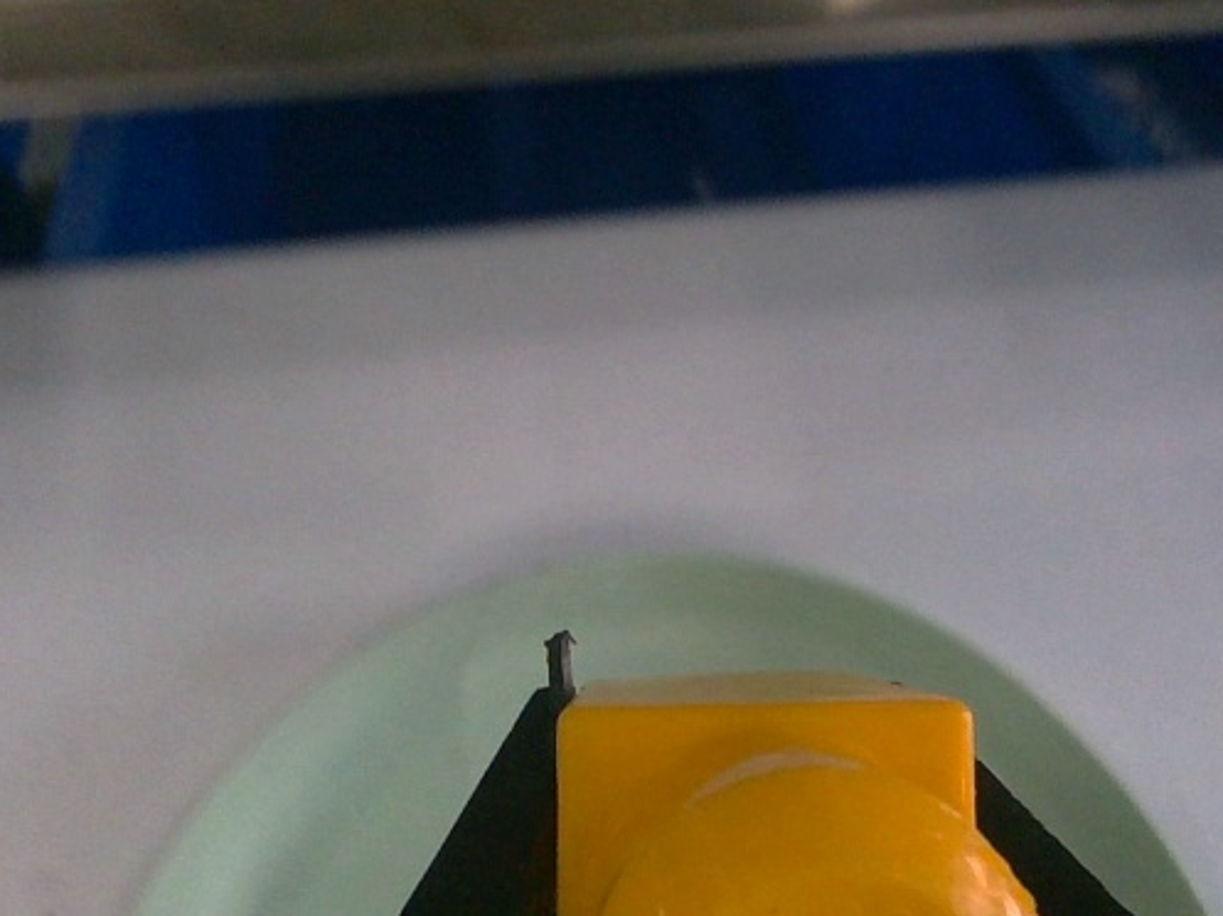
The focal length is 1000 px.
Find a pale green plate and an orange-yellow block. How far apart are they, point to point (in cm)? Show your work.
Pale green plate: at (289, 877), depth: about 17.0 cm
Orange-yellow block: at (786, 897), depth: about 6.0 cm
Difference in the image plane: about 7.9 cm
Depth difference = 17.0 - 6.0 = 11.0 cm
Distance = sqrt(difference in the image plane^2 + depth difference^2) = sqrt(7.9^2 + 11.0^2) = 13.5 cm
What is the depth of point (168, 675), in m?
0.188
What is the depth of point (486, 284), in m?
0.230
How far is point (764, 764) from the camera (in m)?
0.067
